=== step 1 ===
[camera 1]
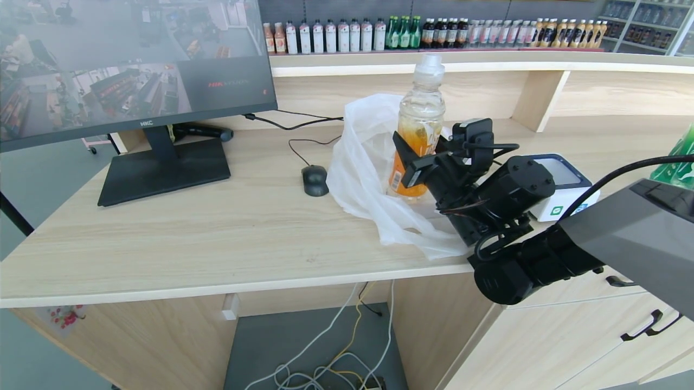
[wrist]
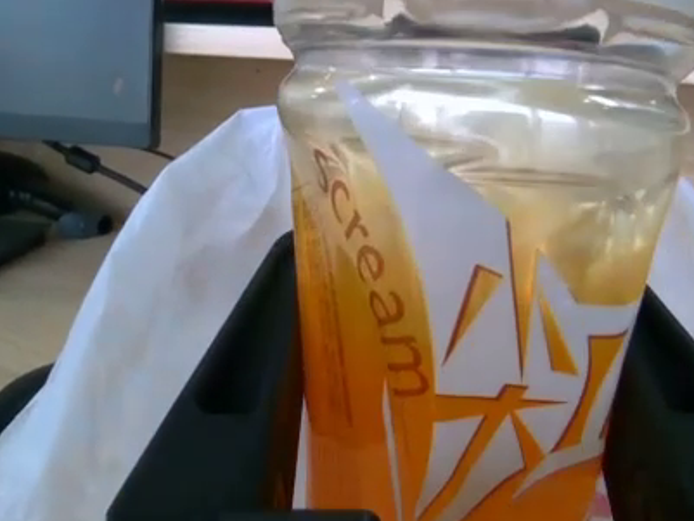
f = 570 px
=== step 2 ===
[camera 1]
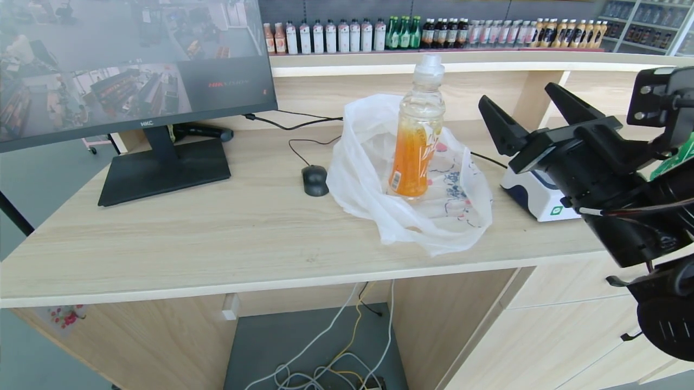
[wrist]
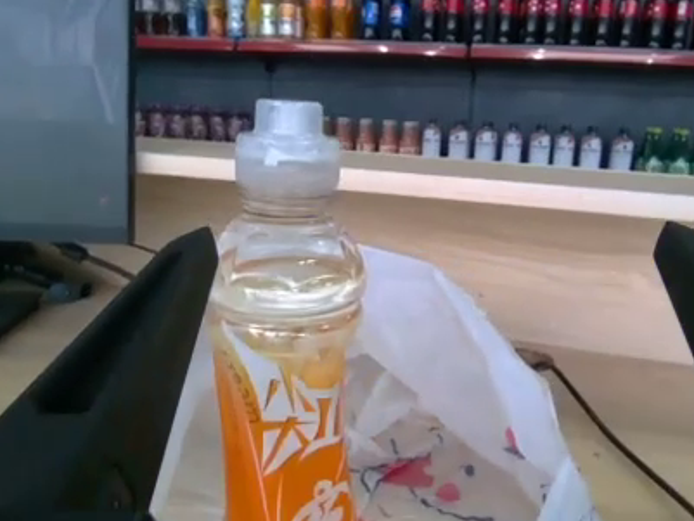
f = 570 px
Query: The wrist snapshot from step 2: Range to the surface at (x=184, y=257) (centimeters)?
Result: 11.0 cm.
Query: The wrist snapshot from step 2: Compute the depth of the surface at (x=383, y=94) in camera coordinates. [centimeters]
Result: 189.3 cm.
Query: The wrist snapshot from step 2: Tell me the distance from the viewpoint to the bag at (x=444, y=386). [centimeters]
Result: 36.7 cm.
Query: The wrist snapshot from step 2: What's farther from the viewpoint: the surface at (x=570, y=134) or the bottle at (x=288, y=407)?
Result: The surface at (x=570, y=134).
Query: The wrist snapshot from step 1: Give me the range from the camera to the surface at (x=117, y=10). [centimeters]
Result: 36.9 cm.
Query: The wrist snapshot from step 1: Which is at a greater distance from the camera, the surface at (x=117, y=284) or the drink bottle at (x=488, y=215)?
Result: The surface at (x=117, y=284).
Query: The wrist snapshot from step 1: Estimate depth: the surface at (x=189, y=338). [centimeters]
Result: 19.7 cm.
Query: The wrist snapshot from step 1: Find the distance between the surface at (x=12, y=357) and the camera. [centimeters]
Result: 32.7 cm.
